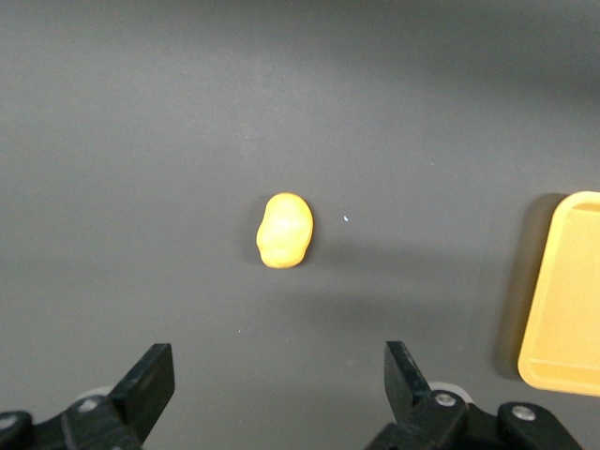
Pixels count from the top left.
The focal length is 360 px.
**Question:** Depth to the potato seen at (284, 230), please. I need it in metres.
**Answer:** 0.429 m.

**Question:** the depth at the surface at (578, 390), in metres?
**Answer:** 0.479 m.

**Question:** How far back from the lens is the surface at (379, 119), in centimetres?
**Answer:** 45.2 cm.

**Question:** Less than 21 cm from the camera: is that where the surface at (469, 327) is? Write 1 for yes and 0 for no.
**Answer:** 0

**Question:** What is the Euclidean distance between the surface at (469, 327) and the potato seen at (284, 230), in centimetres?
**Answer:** 29.1 cm.

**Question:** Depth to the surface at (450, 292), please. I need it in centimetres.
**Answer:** 48.8 cm.

